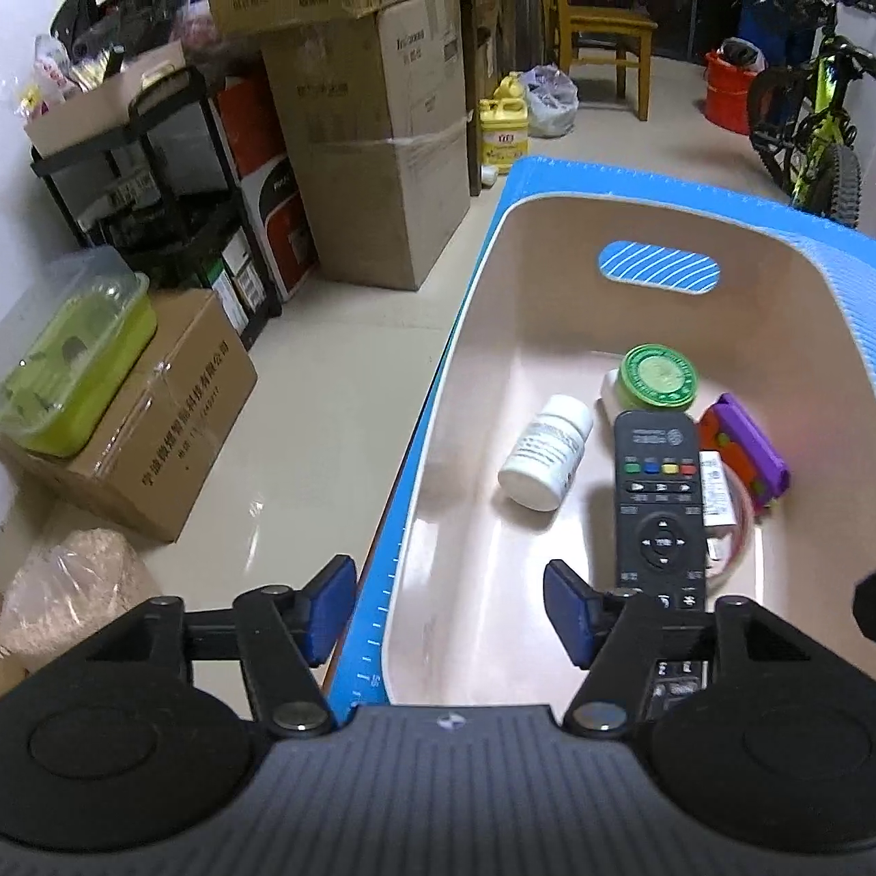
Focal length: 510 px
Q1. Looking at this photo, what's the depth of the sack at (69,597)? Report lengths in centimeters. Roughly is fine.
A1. 55cm

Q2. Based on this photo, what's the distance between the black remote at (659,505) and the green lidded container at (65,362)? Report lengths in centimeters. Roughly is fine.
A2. 79cm

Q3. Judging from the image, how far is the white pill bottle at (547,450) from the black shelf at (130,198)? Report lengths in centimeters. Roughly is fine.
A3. 96cm

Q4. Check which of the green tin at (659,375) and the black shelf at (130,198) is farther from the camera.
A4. the black shelf

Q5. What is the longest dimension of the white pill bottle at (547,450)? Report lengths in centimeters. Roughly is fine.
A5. 7cm

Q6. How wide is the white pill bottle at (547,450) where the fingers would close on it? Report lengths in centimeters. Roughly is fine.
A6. 4cm

